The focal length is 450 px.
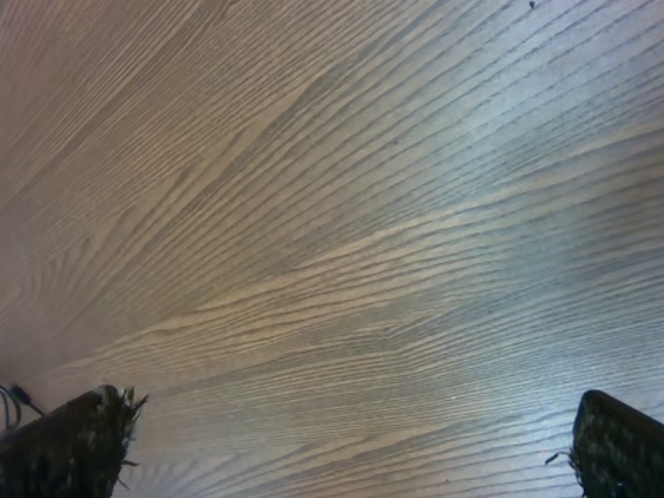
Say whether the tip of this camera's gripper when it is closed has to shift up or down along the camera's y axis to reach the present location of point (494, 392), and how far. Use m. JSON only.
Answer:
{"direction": "down", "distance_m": 0.072}

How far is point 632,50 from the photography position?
23.1cm

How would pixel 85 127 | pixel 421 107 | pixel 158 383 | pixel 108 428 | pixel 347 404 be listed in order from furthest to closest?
pixel 158 383, pixel 85 127, pixel 347 404, pixel 421 107, pixel 108 428

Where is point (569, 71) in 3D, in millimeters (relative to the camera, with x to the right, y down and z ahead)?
(136, -102, 247)

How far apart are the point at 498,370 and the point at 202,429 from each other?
34.6 centimetres

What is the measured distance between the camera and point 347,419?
0.402m

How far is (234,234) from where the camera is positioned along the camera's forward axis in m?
0.406

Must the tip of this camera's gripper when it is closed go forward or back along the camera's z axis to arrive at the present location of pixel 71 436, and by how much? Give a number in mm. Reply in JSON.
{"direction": "back", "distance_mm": 18}

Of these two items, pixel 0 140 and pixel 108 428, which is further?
pixel 0 140

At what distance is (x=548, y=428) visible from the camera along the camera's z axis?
313mm

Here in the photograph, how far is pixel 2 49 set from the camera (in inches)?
19.33

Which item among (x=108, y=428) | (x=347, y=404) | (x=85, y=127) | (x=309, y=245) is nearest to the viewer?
(x=108, y=428)

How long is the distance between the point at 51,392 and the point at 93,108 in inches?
16.94

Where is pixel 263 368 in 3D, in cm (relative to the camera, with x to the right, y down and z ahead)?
(-6.5, 11.5, 43.6)

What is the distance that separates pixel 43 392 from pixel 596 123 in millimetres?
761

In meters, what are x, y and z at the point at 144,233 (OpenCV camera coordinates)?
(-0.188, -0.016, 0.463)

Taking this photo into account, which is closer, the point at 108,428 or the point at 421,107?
the point at 108,428

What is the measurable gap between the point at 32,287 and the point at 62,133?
232mm

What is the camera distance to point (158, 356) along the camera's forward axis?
1.678ft

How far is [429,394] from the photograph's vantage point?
0.354 meters

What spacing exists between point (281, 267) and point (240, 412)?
0.595 ft

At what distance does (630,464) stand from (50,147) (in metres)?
0.572

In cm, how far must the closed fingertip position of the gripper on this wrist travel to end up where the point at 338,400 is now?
32.3

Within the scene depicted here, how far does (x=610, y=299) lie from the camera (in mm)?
270

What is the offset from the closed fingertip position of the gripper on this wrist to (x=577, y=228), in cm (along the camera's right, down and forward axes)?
(14.7, -4.7, 17.3)

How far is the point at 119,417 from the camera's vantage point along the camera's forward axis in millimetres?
94
